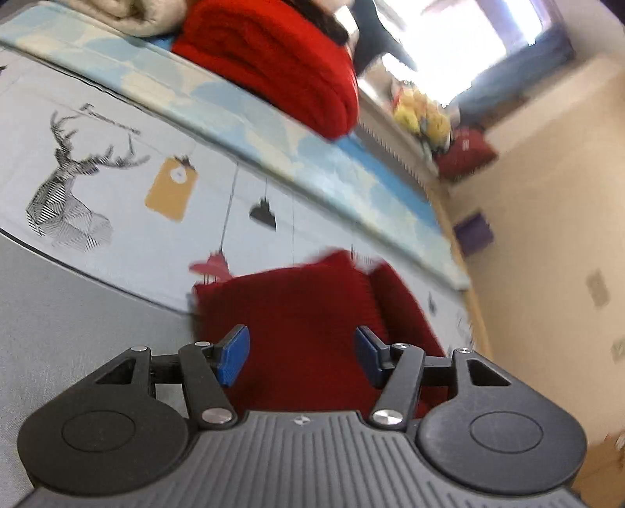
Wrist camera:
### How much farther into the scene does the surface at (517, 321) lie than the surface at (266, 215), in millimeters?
about 616mm

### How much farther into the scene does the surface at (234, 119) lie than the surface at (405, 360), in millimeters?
about 502mm

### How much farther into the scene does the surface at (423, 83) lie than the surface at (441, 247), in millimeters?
about 326mm

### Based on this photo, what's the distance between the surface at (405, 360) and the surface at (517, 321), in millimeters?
about 1502mm

